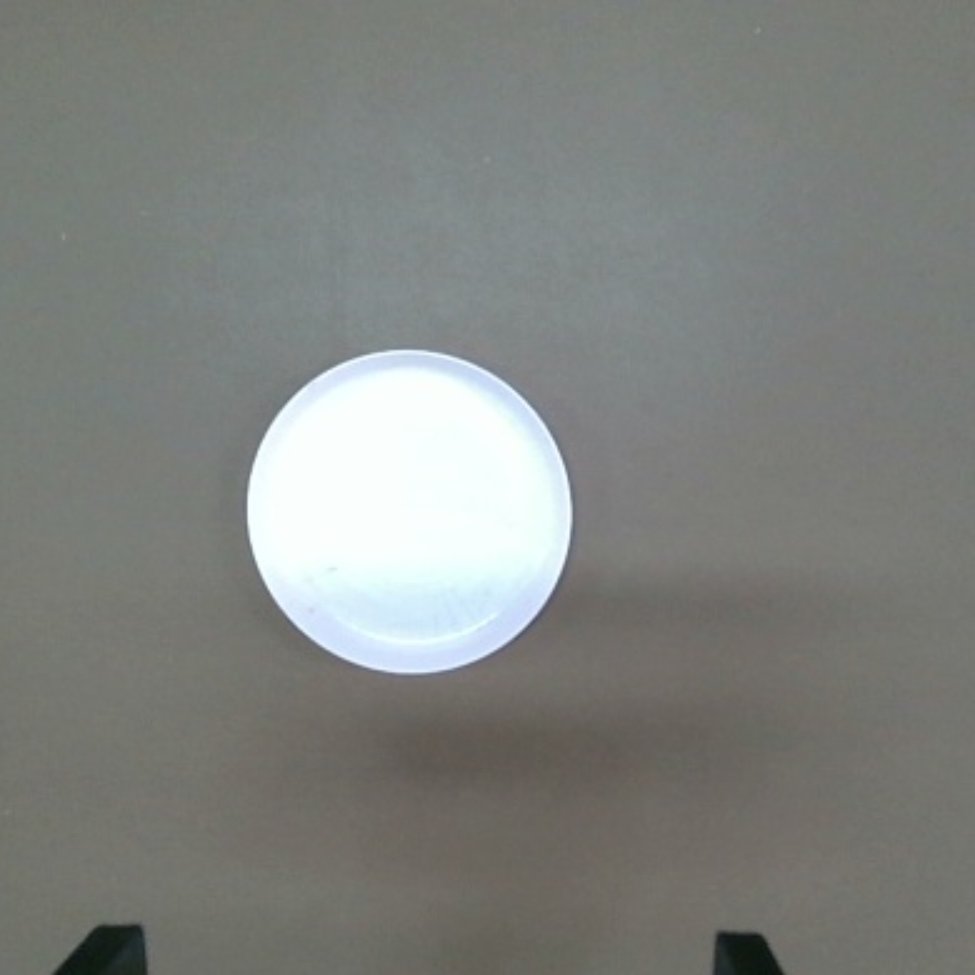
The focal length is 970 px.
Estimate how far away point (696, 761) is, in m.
0.60
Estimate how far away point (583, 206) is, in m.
0.54
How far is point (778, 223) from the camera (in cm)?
53.9
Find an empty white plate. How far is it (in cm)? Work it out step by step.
Location: (411, 513)
Edges: (246, 512), (571, 512)
Apparent span = 571 − 246 = 325 px
Physical span ≈ 18.6 cm
Depth = focal length × physical span ÷ apparent span = 970 × 18.6 ÷ 325 = 55.5 cm
